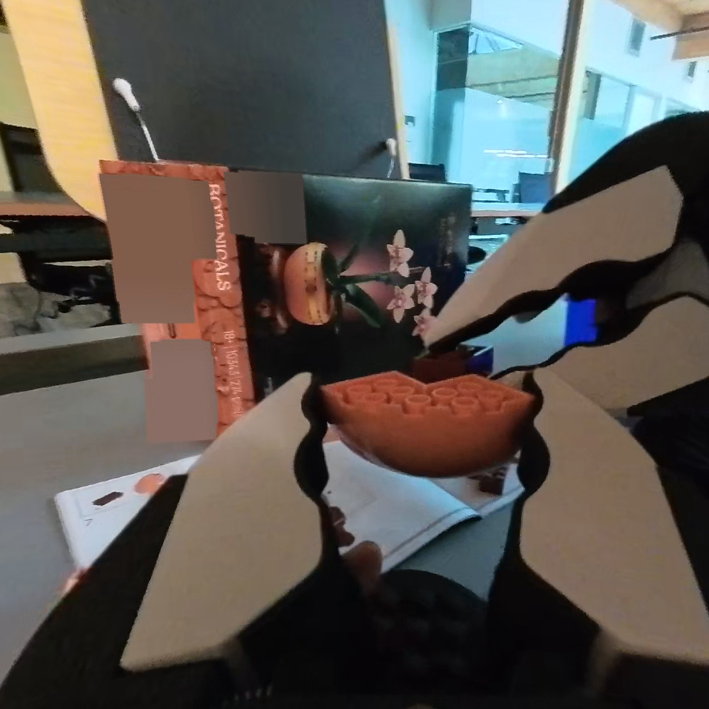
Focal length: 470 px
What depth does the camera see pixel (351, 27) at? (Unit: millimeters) 526
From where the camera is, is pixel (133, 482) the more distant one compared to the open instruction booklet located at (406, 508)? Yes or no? yes
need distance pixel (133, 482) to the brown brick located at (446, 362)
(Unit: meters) 0.258
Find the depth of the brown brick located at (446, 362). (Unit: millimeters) 149
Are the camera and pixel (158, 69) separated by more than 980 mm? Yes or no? no
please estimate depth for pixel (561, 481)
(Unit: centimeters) 8.1
